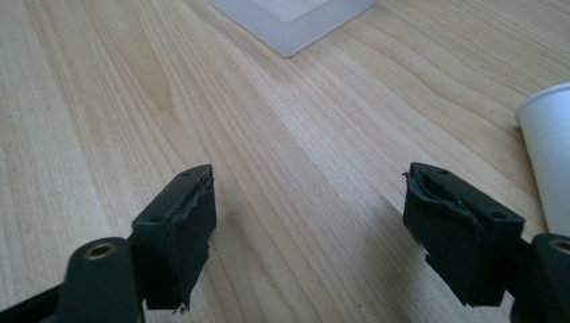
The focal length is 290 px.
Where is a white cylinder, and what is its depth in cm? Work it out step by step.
Pixel: (543, 112)
Endpoints: (543, 90), (543, 210)
Size in pixels = 210 - 90 = 120 px
True size ≈ 4.4 cm
Distance from the camera = focal length × true size / size in pixels = 290 × 4.4 / 120 = 10.6 cm
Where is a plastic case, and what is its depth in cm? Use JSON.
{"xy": [288, 23], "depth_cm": 16.0}
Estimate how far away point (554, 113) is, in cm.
10.3
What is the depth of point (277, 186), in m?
0.111
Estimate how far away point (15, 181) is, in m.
0.113
